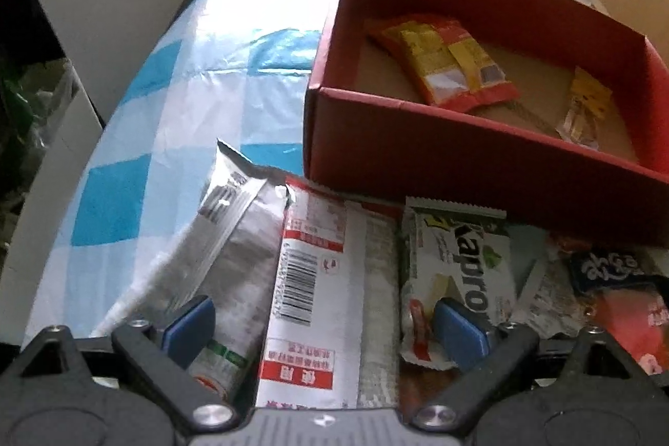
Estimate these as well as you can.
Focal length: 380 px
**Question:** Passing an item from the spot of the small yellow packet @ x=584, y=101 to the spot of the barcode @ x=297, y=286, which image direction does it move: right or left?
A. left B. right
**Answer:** A

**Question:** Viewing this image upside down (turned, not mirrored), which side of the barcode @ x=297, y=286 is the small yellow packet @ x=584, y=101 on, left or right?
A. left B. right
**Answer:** A

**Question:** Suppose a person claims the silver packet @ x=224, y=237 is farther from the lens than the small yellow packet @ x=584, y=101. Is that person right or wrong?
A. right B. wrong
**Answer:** B

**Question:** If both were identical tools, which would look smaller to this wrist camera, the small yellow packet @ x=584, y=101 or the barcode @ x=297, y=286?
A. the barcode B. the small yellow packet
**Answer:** B

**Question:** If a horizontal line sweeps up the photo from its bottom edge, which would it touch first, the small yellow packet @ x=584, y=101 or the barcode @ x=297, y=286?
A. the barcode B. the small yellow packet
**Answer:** A

